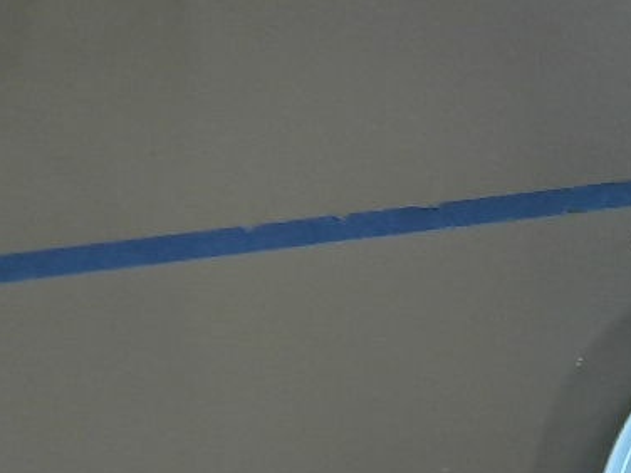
- Can you tell how far the point at x=581, y=460 is from the camera in centimeters? Answer in JSON.
- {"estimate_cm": 28.2}
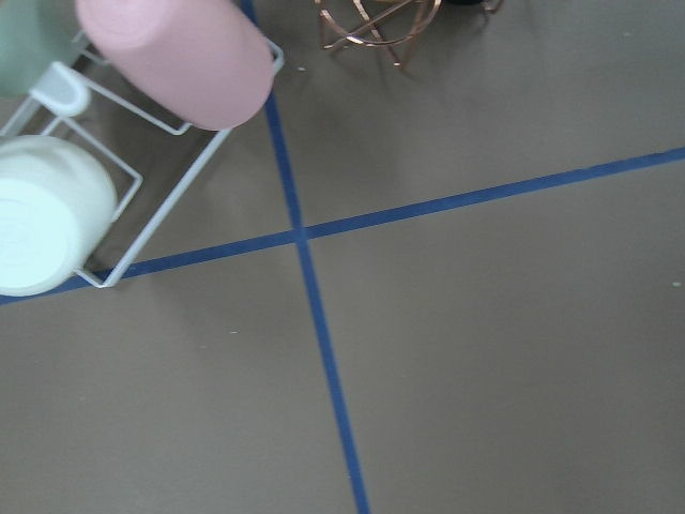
- Can you tell how far the point at x=139, y=28 is from the camera in centimeters? Answer in JSON.
- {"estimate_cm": 22.8}
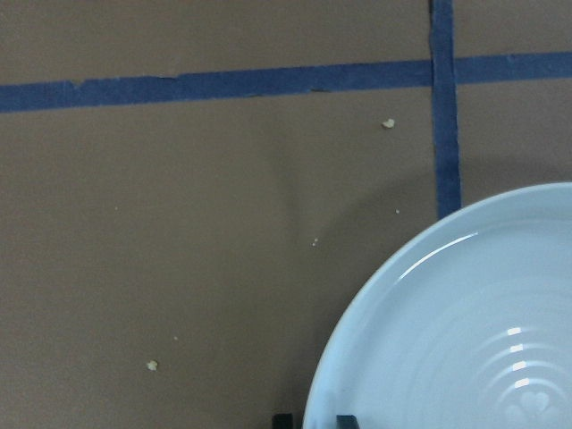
- Can you tell how far the point at x=467, y=367 is from the camera in centimeters? Answer in JSON.
- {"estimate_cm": 15.7}
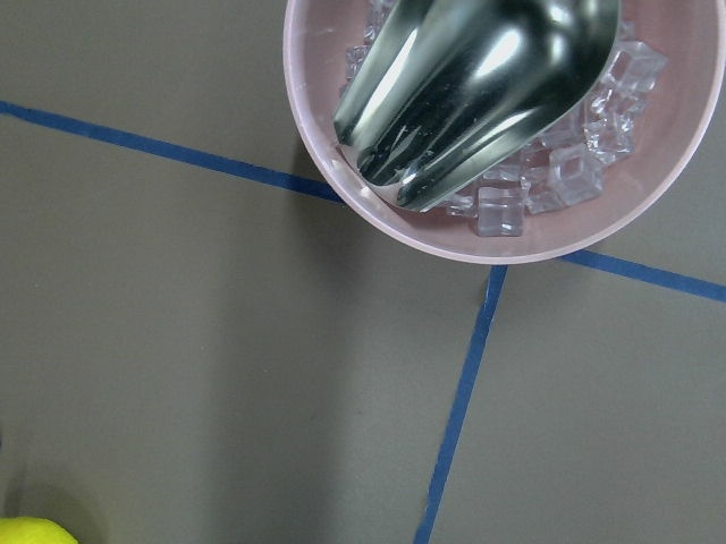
- Can you tell how far the point at x=133, y=110 is from the camera in centimeters? Answer in JSON.
- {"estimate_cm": 35.3}
